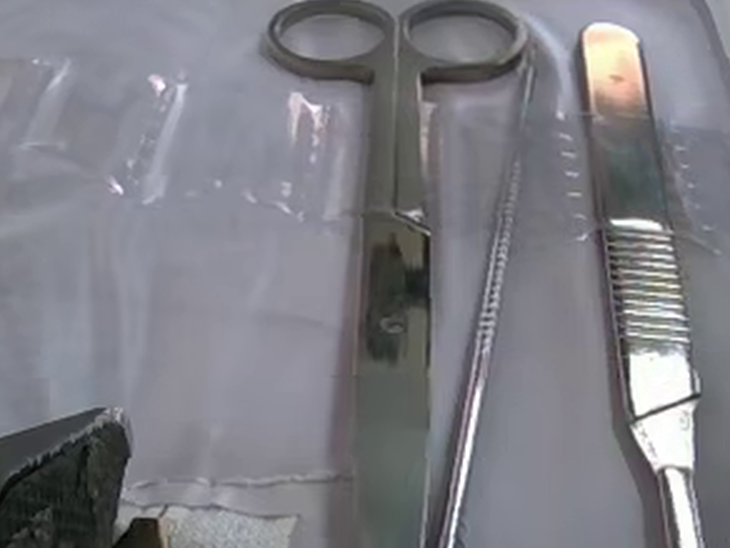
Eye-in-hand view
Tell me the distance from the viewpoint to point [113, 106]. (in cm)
17 cm
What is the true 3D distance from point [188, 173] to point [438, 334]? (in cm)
5 cm
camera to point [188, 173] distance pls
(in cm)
15 cm
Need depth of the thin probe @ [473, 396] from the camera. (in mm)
119 mm
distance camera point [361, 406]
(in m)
0.12 m
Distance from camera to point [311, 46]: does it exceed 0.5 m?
No
